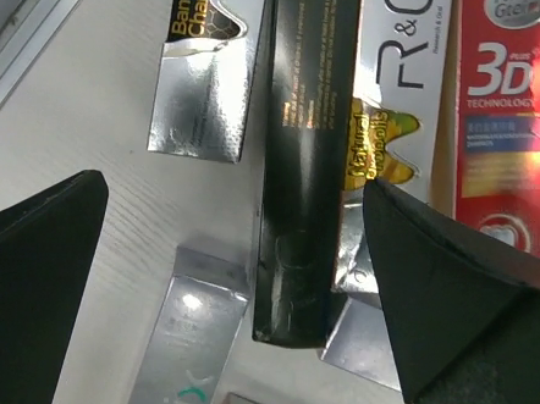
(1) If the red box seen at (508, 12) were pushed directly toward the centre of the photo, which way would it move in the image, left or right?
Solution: left
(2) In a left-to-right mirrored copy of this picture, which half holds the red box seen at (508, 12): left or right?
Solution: left
